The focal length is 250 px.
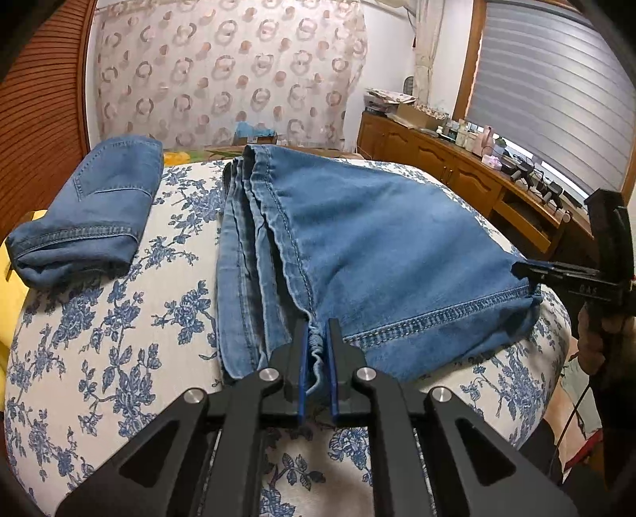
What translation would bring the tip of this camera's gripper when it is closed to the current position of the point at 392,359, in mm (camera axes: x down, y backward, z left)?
(17, 10, -42)

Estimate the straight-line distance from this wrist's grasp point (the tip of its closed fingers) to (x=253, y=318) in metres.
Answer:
0.036

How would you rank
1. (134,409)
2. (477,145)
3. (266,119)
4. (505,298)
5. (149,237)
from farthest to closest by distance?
(266,119)
(477,145)
(149,237)
(505,298)
(134,409)

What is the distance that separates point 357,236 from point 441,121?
187.8cm

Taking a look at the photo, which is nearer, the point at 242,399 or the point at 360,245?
the point at 242,399

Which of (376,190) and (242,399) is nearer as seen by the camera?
(242,399)

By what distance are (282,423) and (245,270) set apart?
0.109 meters

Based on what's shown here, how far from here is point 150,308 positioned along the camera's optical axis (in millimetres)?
147

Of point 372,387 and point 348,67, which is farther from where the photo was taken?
point 348,67

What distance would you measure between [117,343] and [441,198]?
36.4 centimetres

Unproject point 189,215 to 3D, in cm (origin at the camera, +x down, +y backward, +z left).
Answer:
(-5.2, -23.3, 13.5)

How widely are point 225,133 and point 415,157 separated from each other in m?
1.461

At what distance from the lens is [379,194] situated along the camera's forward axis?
0.778 feet

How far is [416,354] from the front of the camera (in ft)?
0.413

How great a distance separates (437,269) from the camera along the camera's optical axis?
171mm

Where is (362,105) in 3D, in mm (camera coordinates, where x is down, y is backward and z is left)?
(-1447, -1868, -423)

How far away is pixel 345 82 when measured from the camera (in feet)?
5.341

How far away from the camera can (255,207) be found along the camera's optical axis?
177mm

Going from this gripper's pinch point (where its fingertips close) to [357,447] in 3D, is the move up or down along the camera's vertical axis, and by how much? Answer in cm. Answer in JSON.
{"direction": "down", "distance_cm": 6.5}

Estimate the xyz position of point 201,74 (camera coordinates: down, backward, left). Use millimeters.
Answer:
(-1399, -1249, 844)

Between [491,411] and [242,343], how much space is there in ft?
0.594

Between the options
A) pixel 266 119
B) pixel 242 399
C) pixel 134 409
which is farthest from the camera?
pixel 266 119

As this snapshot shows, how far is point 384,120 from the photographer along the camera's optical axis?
5.573 ft

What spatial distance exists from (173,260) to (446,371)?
9.21 inches

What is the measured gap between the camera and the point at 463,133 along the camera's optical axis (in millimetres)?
1348

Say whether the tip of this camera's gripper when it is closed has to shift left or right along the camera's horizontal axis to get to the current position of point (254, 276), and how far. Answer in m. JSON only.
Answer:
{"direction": "left", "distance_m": 0.039}

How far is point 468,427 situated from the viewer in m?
0.048
